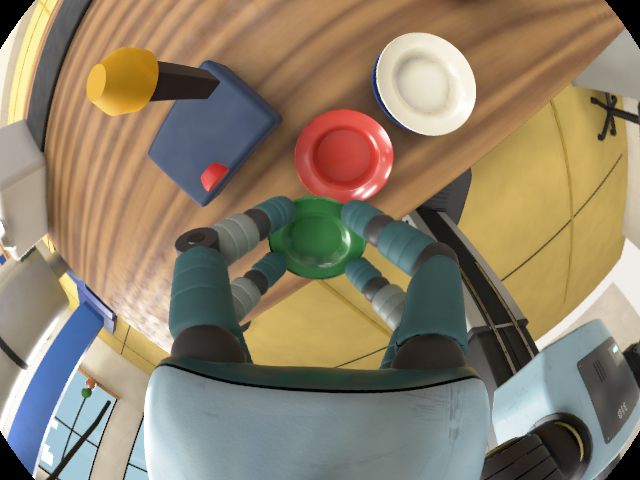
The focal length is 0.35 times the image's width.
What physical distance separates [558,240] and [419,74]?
2.360 m

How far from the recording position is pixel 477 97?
19.3 cm

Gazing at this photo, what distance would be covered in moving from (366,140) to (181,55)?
0.266 m

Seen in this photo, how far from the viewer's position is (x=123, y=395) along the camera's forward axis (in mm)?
2812

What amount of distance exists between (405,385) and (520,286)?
2.470 m

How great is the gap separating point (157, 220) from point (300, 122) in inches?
11.16

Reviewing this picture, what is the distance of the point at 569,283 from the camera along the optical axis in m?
1.522

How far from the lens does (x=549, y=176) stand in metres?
0.966

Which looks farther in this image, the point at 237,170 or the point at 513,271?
the point at 513,271

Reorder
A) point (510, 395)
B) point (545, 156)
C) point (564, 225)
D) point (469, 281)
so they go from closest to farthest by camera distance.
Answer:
point (510, 395) < point (469, 281) < point (545, 156) < point (564, 225)

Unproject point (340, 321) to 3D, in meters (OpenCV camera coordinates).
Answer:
(0.169, 0.671, 1.761)

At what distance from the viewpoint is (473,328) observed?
1.284ft

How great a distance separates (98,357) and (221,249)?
21.019 ft

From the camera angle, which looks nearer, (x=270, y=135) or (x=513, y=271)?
(x=270, y=135)

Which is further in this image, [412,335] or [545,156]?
[545,156]

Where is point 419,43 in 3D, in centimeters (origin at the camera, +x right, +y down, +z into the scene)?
(9.6, -18.9, 14.2)

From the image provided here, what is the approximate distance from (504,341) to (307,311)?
1488mm

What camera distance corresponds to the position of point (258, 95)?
201mm

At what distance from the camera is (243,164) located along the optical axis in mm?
251

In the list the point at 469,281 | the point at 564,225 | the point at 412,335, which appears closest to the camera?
the point at 412,335

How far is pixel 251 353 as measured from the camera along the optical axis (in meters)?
2.176

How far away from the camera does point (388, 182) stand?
0.266 meters

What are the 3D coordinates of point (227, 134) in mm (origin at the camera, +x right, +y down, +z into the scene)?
(-93, -106, 195)
